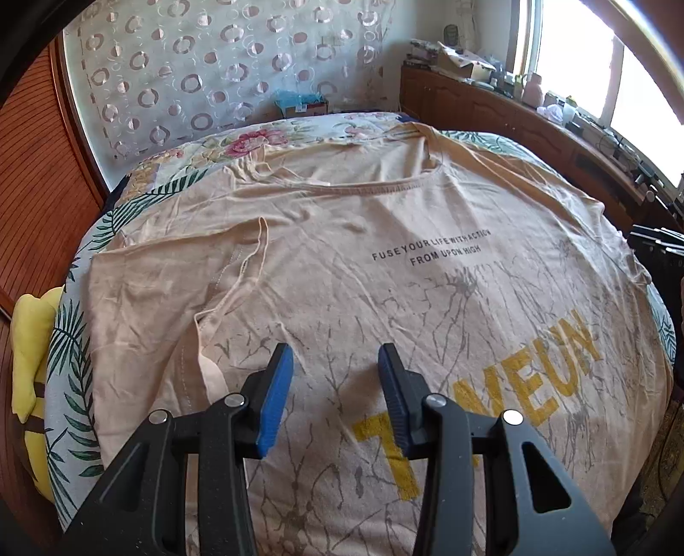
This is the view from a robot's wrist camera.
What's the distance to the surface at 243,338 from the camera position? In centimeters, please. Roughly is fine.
~14 centimeters
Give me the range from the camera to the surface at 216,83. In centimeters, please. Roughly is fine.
~124 centimeters
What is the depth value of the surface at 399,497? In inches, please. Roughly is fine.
~3 inches
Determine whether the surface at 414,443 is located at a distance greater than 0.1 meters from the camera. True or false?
false
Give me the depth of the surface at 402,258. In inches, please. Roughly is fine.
~7 inches
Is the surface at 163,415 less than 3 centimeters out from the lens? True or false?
false
